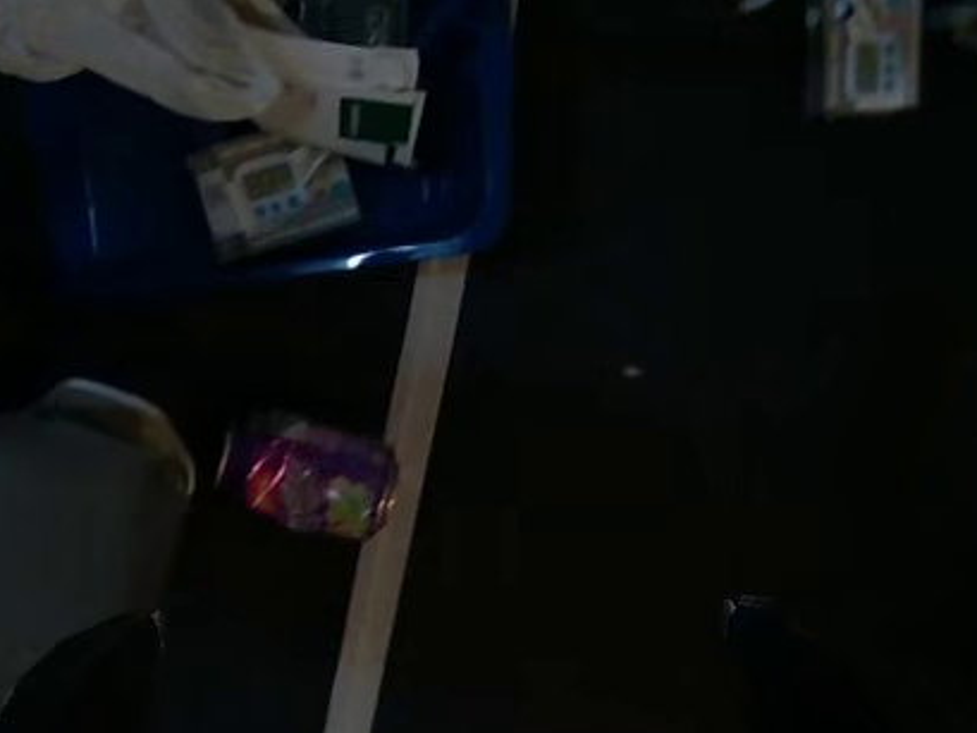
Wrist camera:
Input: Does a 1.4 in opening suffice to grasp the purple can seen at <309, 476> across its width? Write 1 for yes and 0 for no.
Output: 0
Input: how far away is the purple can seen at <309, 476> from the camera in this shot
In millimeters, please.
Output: Close to 562 mm.
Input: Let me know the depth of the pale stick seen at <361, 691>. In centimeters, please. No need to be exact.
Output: The camera is 64 cm from the pale stick seen at <361, 691>.
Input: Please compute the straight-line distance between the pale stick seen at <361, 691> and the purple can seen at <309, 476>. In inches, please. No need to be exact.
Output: Just about 7 in.
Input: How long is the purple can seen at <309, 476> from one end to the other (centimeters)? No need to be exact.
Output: Maybe 10 cm.
